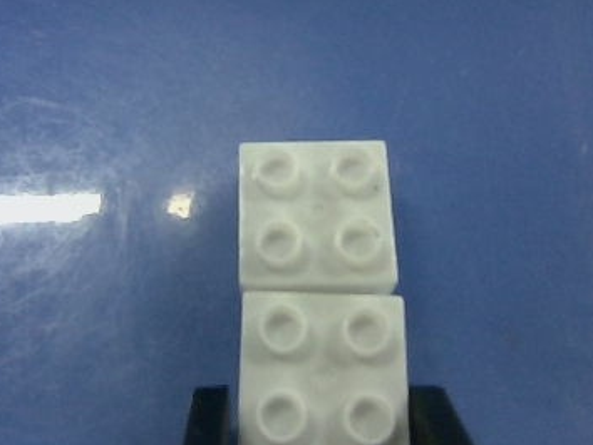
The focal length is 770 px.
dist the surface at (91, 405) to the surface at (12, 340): 0.023 metres.
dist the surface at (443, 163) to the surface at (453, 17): 0.043 metres.
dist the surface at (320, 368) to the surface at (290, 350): 0.007 metres.
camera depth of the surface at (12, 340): 0.173 metres.
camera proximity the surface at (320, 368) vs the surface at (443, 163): The surface at (320, 368).
